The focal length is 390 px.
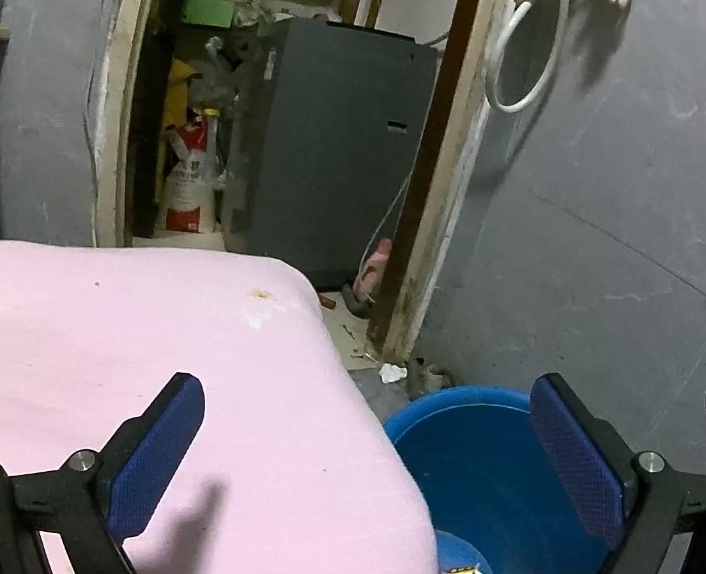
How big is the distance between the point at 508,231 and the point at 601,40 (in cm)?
49.1

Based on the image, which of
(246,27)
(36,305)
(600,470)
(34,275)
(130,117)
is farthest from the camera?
(246,27)

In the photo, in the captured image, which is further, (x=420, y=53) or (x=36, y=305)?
(x=420, y=53)

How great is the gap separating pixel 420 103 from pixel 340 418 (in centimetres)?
115.1

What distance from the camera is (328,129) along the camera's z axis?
3.442 ft

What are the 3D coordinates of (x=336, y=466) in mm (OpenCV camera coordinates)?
(-8, 87, 177)

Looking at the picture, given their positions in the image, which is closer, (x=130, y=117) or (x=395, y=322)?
(x=130, y=117)

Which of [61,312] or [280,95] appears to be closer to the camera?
[61,312]

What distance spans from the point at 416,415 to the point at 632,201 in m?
0.550

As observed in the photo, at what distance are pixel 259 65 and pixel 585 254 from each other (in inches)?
42.50

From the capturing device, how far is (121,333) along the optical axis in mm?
225

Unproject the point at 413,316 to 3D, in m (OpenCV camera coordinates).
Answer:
(0.157, 0.077, 1.022)

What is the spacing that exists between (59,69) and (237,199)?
867 mm

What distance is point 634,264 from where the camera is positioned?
1.842 feet

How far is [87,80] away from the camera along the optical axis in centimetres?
47.6

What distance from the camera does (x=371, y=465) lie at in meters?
0.184

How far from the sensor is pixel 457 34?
0.760 m

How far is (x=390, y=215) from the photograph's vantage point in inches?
49.21

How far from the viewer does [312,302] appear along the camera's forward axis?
13.27 inches

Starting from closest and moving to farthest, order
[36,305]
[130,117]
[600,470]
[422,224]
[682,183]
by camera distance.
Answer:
[600,470] → [36,305] → [682,183] → [130,117] → [422,224]

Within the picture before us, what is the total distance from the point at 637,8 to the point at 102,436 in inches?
37.37

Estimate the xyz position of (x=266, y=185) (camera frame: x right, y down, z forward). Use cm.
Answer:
(-24.3, -28.2, 105.9)

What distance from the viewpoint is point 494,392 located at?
15.41 inches
